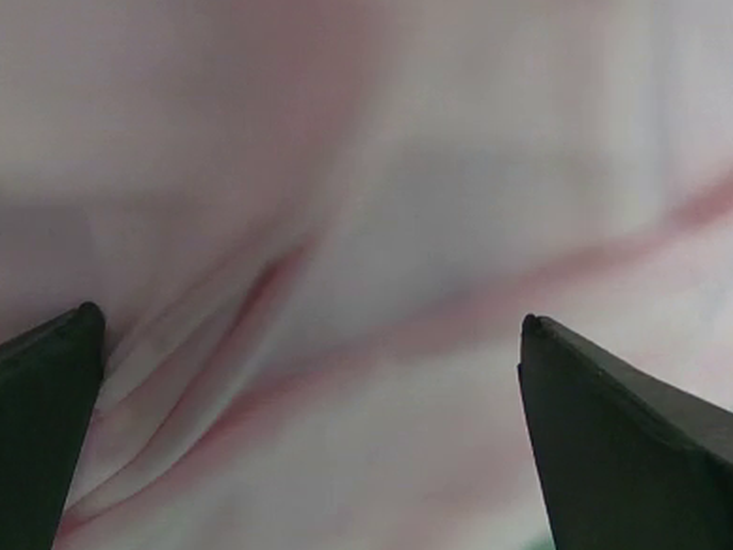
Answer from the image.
(1) Quick check: fingertips to the pink cloth seen at (x=326, y=80), along the approach axis, how far? Measure in mm. Tell me briefly.
Solution: Something like 42 mm.
(2) Can you confirm the jaws are lined up with the pink cloth seen at (x=326, y=80) to within 13 mm? True or false?
Solution: False
